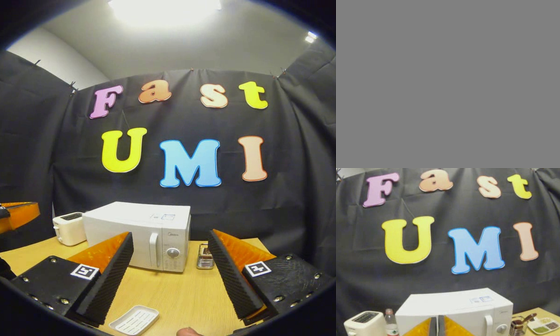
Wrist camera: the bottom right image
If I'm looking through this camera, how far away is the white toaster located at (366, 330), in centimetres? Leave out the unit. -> 47
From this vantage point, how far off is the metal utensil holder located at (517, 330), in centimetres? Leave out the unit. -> 54
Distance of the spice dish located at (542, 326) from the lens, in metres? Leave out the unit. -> 0.57
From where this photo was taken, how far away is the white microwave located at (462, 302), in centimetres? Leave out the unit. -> 55
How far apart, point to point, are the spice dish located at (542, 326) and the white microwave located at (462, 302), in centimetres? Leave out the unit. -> 53
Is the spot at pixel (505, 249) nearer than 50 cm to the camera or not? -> No
